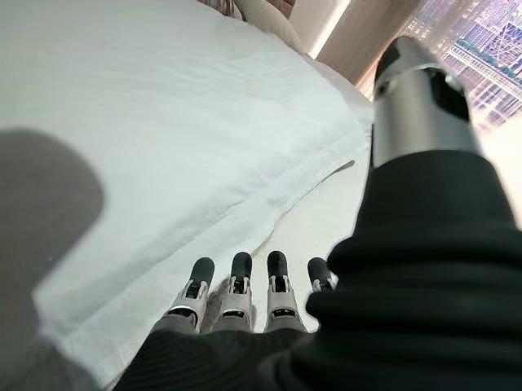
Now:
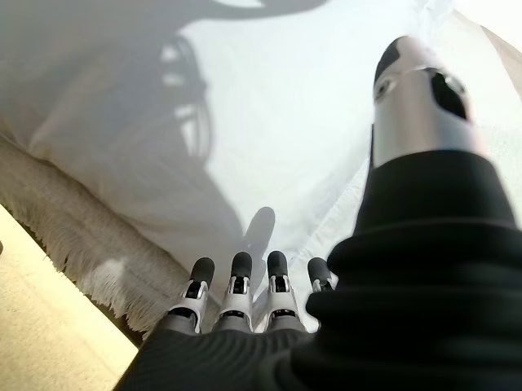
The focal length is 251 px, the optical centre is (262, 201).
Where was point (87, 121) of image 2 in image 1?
out of view
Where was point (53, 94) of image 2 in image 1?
out of view
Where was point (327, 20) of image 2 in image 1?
[143, 174]
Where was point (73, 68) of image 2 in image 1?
out of view
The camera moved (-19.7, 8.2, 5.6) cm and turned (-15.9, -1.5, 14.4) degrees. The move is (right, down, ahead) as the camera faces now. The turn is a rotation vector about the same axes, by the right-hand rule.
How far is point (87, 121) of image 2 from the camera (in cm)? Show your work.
Match in image 1: out of view, so can't triangulate
Depth by eye: about 19.5 cm
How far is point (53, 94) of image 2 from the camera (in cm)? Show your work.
Match in image 1: out of view, so can't triangulate
Depth by eye: about 19.6 cm
